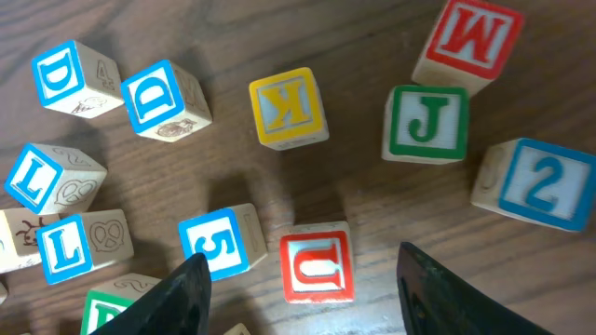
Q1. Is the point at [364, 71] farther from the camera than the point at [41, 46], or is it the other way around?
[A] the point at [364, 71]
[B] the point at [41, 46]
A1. B

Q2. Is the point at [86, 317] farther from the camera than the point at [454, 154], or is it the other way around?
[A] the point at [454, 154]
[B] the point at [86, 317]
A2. B

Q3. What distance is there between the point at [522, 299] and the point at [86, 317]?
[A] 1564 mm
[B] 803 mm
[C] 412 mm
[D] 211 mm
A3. D

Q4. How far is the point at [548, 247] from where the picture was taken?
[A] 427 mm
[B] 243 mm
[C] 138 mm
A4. C

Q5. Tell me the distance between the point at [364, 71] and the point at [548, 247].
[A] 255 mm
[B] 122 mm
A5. B

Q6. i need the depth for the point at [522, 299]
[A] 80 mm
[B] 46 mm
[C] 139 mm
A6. C

